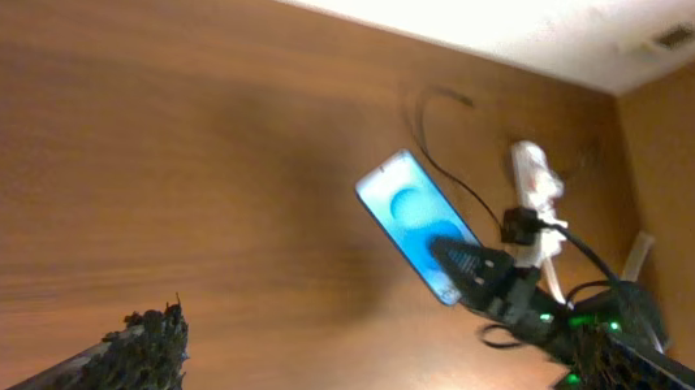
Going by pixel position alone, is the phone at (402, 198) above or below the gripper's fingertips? above
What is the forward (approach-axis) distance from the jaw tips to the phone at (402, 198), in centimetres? ~32.5 centimetres
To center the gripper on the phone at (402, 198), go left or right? right
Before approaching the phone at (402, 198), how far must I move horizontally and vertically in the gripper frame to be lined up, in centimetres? right 1.3 centimetres, then down 12.7 centimetres
